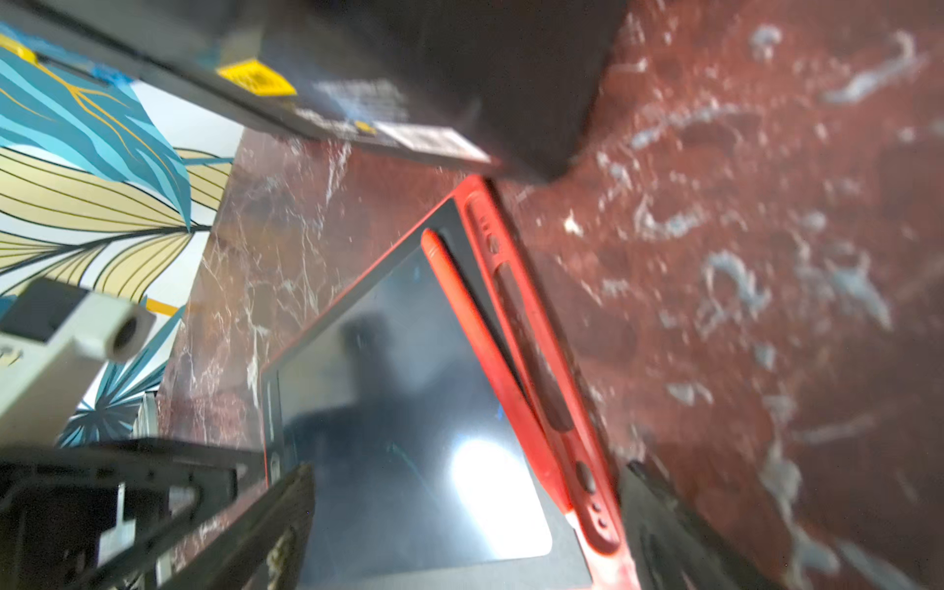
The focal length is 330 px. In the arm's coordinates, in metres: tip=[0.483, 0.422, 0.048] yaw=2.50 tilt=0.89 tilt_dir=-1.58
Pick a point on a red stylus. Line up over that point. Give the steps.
Red stylus: pixel (522, 421)
Spot straight below the gripper: (511, 459)
Error right in the picture ≈ 0.007 m
Error up in the picture ≈ 0.013 m
Picture right, in the arm's axes = (cos(yaw), sin(yaw)) = (cos(2.50), sin(2.50)) = (-0.801, 0.598)
Picture up, in the arm's axes = (-sin(yaw), cos(yaw)) = (-0.598, -0.801)
Move = error right × picture right + error up × picture up = 0.007 × (-0.801, 0.598) + 0.013 × (-0.598, -0.801) = (-0.013, -0.006) m
Goal = tip + move = (0.483, 0.422) + (-0.013, -0.006) = (0.470, 0.416) m
Length of the move = √((-0.013)² + (-0.006)²) = 0.014 m
Already lined up (within 0.02 m)? 0.014 < 0.02, so yes
